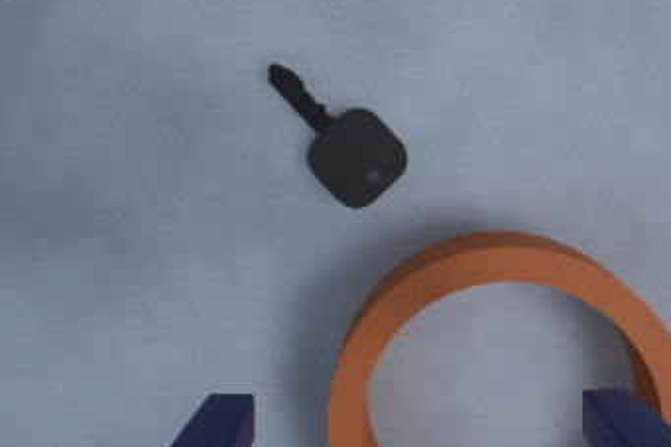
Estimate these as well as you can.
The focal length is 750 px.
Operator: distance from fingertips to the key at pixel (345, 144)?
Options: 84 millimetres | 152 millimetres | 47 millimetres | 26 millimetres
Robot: 84 millimetres
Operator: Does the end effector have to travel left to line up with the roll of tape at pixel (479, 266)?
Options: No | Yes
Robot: No
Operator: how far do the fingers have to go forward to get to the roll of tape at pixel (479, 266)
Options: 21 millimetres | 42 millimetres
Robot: 42 millimetres
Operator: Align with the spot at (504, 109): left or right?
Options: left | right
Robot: right
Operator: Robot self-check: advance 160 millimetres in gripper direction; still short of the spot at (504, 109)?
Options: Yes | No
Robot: No
